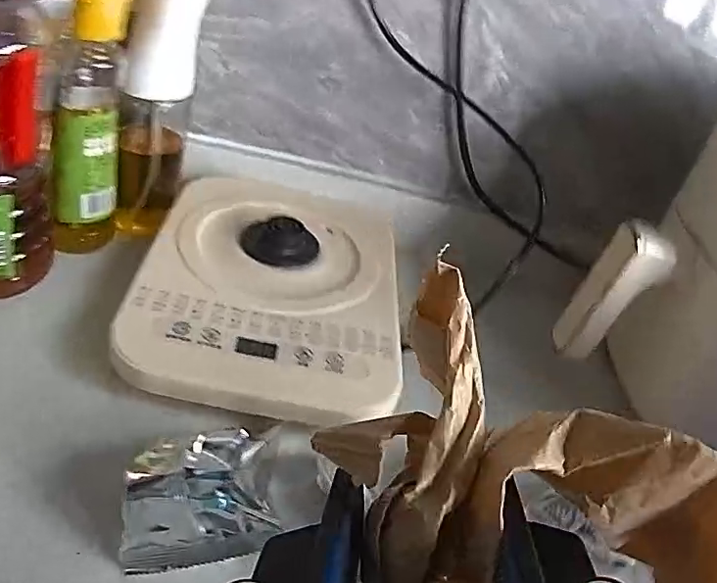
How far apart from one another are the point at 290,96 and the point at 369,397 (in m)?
0.254

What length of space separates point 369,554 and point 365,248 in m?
0.350

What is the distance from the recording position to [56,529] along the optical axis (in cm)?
23.9

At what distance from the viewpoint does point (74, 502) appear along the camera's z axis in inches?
9.99

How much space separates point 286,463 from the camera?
300 millimetres

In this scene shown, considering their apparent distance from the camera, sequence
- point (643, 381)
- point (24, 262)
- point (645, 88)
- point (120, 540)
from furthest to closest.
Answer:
1. point (645, 88)
2. point (643, 381)
3. point (24, 262)
4. point (120, 540)

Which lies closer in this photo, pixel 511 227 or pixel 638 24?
pixel 638 24

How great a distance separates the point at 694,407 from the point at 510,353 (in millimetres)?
142

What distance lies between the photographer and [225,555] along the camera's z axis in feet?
0.778

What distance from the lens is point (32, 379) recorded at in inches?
11.94

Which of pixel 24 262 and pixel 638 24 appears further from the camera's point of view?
pixel 638 24

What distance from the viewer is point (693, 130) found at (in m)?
0.452

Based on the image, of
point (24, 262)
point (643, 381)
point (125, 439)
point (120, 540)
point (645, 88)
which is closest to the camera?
point (120, 540)

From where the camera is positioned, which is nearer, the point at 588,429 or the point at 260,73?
the point at 588,429

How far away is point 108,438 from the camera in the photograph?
28.9 centimetres

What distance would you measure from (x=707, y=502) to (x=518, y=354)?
1.050 ft

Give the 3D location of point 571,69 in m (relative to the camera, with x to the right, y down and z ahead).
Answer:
(0.163, -0.178, 0.431)

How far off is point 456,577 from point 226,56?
16.65 inches

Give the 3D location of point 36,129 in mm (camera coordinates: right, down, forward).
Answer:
(-188, -96, 307)

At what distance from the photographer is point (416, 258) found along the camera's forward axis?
0.495m

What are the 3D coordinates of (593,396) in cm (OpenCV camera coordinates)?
(17.4, 7.7, 42.1)

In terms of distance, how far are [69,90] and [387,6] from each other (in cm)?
23.0

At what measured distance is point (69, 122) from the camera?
0.344m
